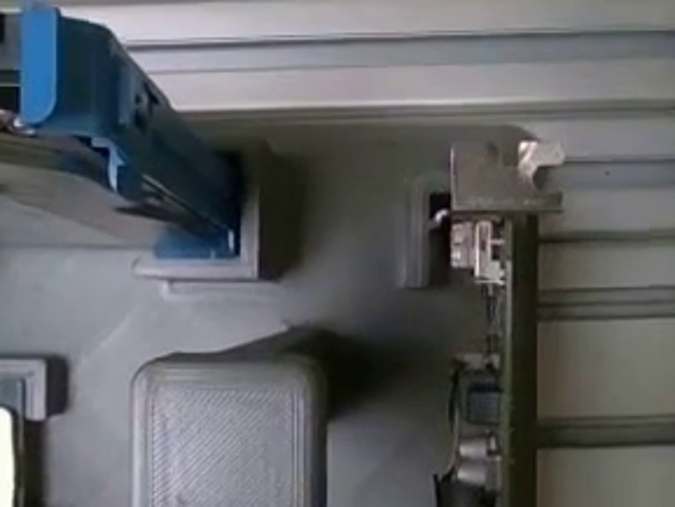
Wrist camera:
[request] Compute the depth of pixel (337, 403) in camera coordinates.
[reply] 27.3 centimetres
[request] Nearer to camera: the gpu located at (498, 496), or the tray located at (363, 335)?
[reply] The gpu
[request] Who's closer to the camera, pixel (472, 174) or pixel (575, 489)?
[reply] Pixel (472, 174)
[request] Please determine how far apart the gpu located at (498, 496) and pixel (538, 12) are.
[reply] 15.2 centimetres
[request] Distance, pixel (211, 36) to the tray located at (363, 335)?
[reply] 10.2 centimetres
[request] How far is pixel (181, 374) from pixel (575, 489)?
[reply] 17.6 centimetres
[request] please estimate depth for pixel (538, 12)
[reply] 28.0 centimetres
